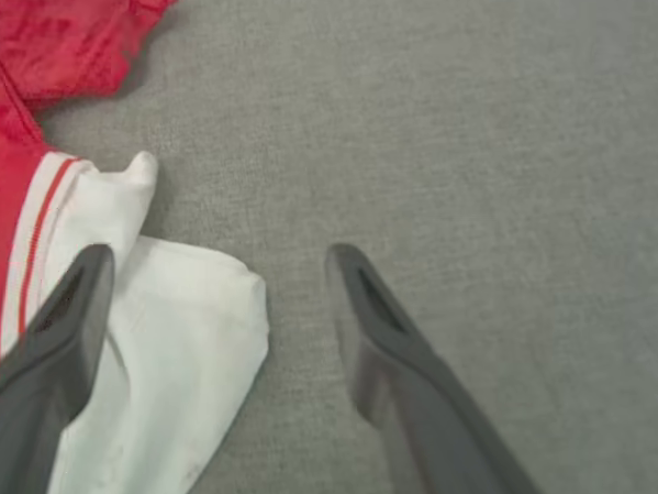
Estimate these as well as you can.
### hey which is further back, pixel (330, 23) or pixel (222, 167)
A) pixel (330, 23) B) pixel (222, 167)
A

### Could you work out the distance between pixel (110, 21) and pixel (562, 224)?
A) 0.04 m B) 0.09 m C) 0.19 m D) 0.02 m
C

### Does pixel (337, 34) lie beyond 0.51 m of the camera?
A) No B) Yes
A

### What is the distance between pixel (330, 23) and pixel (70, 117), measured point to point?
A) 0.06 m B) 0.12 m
B

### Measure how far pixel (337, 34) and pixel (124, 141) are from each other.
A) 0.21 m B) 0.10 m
B

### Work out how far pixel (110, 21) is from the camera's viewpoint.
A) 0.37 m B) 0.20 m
B

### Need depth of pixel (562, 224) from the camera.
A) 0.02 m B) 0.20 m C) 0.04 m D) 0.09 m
B

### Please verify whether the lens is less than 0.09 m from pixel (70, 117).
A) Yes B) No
B

